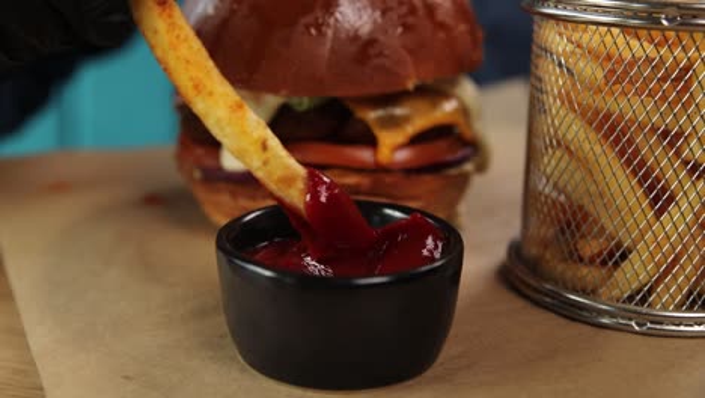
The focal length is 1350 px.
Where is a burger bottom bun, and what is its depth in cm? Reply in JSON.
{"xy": [351, 181], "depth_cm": 49.0}
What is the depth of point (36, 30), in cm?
45.8
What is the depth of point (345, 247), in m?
0.399
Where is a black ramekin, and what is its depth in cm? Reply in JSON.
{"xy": [335, 309], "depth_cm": 37.6}
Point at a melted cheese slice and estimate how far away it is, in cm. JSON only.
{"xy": [410, 116], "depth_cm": 49.0}
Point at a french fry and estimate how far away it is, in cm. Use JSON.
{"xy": [615, 223], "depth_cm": 42.4}
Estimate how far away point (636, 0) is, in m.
0.404
